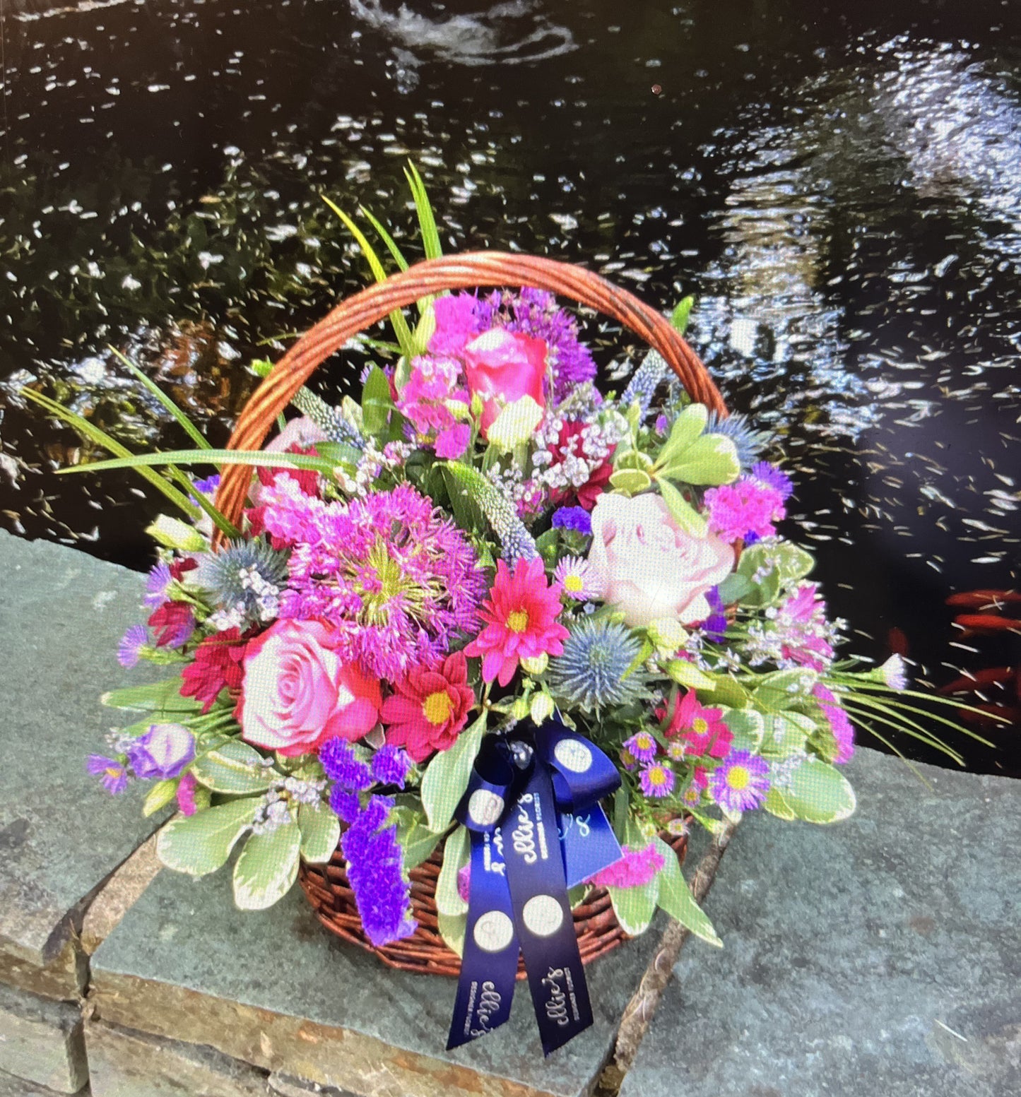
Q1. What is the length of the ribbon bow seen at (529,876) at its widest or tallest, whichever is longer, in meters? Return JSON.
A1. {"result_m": 0.156}

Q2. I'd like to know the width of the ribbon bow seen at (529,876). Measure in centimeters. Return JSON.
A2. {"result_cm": 6.9}

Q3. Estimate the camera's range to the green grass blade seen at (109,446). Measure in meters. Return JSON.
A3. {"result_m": 0.541}

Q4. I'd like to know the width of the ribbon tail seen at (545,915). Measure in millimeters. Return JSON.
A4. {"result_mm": 26}

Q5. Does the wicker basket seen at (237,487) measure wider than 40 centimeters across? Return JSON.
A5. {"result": false}

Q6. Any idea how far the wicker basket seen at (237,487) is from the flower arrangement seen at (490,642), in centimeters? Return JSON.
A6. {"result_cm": 15.6}

